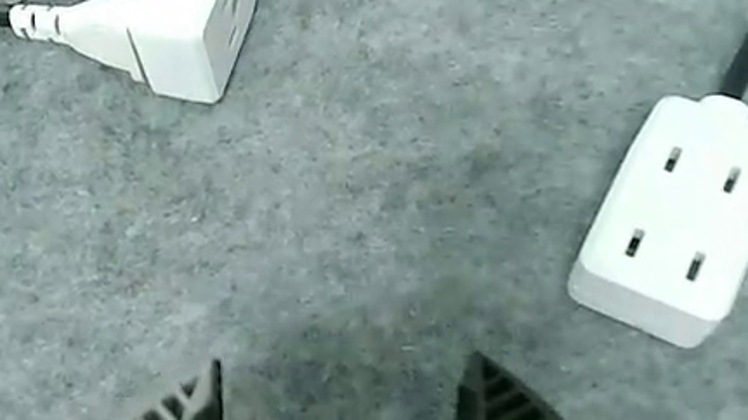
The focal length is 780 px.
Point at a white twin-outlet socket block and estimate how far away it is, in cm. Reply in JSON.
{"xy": [681, 221], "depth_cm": 15.9}
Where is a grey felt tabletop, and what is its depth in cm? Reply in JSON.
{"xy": [412, 91], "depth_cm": 20.9}
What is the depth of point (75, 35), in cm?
21.2
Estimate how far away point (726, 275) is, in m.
0.153
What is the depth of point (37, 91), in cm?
23.2
